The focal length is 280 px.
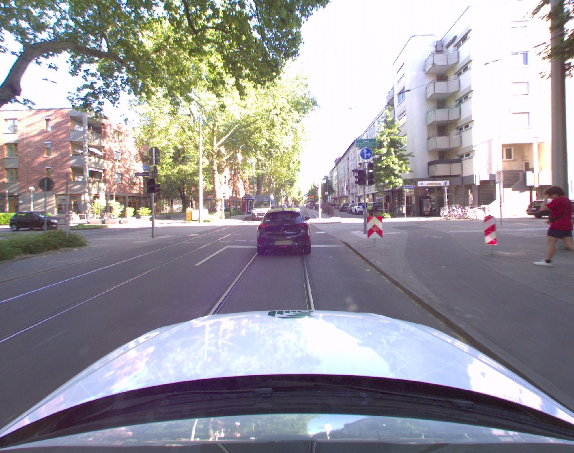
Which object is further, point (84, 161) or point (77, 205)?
point (77, 205)

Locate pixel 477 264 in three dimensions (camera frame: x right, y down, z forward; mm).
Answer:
(4219, 812, 6293)

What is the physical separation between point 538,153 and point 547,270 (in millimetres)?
26238

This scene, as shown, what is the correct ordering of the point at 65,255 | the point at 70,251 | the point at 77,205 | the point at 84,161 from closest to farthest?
the point at 65,255
the point at 70,251
the point at 84,161
the point at 77,205

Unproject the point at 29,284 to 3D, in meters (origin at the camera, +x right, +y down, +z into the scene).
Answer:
(-5.51, 1.21, 6.11)

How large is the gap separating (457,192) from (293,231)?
2606 centimetres

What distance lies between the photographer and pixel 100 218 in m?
27.7

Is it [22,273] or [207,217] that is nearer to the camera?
[22,273]

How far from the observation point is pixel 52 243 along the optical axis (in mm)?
10320

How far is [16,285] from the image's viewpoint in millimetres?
6130

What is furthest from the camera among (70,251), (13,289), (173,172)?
(173,172)

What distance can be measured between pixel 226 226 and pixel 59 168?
26.5 metres

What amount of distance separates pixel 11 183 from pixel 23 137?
572cm

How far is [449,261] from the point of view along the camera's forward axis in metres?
6.71

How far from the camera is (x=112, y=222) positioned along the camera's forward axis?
27331 mm

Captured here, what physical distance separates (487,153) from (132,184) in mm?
45675

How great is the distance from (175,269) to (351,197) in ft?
220

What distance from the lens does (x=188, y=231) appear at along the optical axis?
18347mm

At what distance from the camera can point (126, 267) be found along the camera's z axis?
7.55 meters

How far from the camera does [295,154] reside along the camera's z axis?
176 feet

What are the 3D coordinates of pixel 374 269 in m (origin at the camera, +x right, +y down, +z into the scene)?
(2.02, 0.95, 6.52)

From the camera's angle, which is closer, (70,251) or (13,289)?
(13,289)

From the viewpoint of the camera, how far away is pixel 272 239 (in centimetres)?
833
